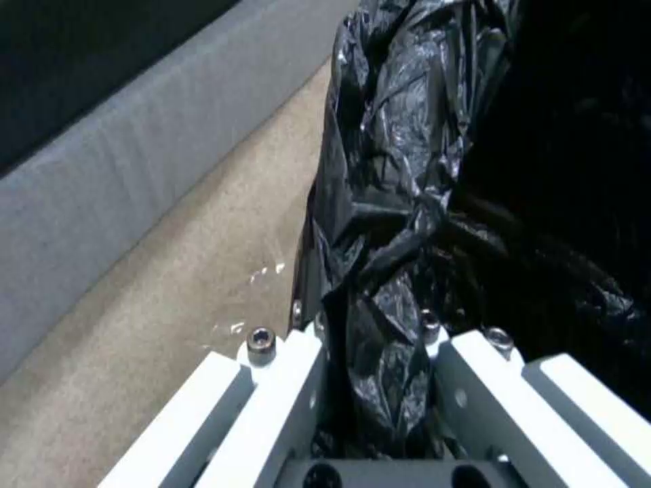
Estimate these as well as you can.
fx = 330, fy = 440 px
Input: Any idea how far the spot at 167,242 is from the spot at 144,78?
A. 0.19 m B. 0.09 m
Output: A
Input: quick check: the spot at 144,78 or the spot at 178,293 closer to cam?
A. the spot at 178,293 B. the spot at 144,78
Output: B
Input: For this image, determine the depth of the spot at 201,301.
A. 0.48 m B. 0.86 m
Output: A
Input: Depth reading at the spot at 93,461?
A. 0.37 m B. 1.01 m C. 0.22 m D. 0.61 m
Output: A
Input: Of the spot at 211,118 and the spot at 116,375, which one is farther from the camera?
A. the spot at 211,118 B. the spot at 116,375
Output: A
